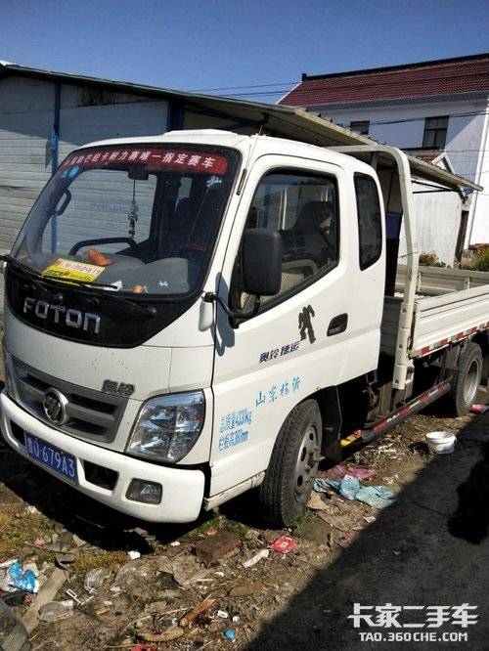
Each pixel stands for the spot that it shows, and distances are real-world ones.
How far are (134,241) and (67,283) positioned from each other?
1.60 feet

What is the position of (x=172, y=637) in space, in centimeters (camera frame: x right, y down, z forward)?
(-34, 149, 257)

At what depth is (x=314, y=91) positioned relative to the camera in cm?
2886

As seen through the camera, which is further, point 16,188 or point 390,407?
point 16,188

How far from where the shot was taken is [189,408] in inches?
102

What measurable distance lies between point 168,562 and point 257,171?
89.1 inches

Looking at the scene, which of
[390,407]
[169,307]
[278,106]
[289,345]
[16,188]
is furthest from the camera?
[16,188]

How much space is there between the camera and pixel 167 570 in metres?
3.05

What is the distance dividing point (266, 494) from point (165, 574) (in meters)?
0.73

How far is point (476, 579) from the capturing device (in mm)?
3188

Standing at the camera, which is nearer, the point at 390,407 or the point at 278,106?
the point at 390,407

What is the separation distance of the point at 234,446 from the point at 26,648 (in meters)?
1.33

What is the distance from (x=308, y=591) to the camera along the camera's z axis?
297cm

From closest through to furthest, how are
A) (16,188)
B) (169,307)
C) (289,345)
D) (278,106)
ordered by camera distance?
1. (169,307)
2. (289,345)
3. (278,106)
4. (16,188)

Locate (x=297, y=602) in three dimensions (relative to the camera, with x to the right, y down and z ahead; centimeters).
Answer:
(29, 149, 288)

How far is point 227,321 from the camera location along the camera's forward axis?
2.67 metres

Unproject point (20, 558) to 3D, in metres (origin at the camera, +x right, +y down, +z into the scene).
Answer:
(-1.29, 1.34, 3.09)

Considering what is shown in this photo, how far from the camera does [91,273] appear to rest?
285 centimetres

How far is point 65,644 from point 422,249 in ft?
63.6

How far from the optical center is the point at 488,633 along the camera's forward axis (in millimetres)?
2785

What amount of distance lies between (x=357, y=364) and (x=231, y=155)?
1753mm

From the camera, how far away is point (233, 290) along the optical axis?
8.88ft
